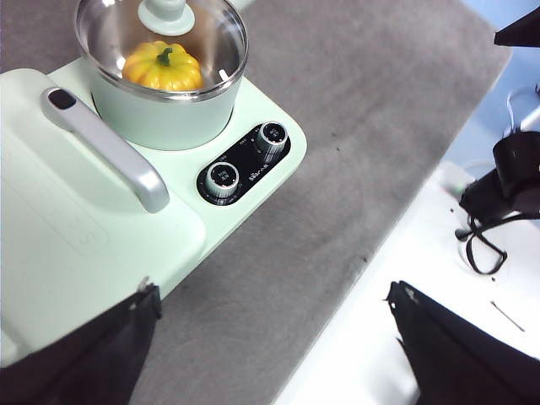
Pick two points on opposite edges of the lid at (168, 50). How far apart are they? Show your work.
Real size ≈ 14.9 cm
Opposite edges: (81, 50), (247, 50)
Apparent size = 247 - 81 = 166 px
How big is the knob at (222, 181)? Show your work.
Real size ≈ 3.7 cm
Opposite edges: (222, 162), (222, 197)
Apparent size = 197 - 162 = 35 px
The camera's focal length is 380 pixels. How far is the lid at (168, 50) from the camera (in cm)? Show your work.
Distance from the camera = focal length × real size / apparent size = 380 × 14.9 / 166 = 34.1 cm
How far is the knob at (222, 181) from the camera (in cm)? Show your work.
Distance from the camera = focal length × real size / apparent size = 380 × 3.7 / 35 = 40.2 cm
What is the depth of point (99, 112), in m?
0.406
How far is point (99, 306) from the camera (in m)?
0.301
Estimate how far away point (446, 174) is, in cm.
58.3
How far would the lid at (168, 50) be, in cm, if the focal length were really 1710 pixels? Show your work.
Distance from the camera = focal length × real size / apparent size = 1710 × 14.9 / 166 = 153.5 cm
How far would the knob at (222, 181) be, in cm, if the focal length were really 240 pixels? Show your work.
Distance from the camera = focal length × real size / apparent size = 240 × 3.7 / 35 = 25.4 cm
